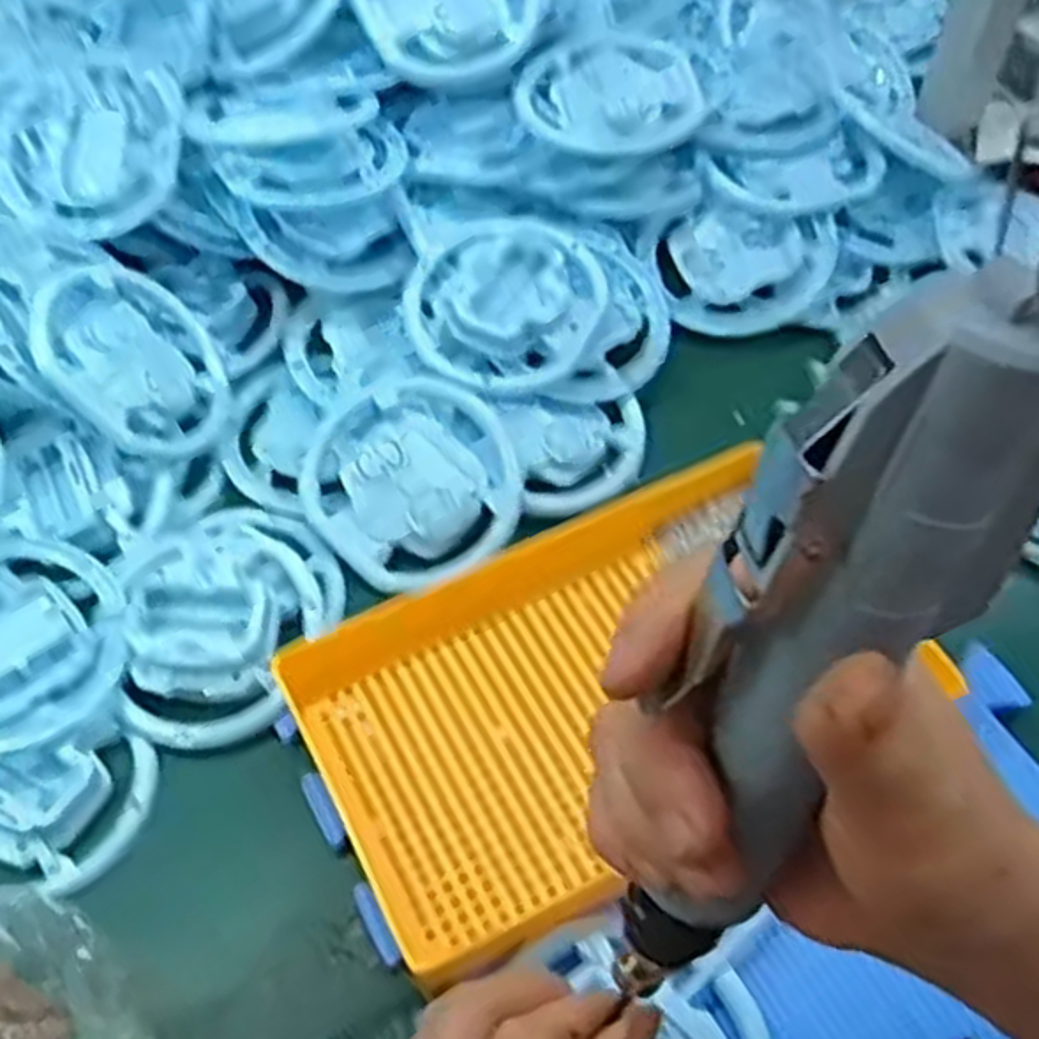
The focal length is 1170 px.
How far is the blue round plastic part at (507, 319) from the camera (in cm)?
58.8
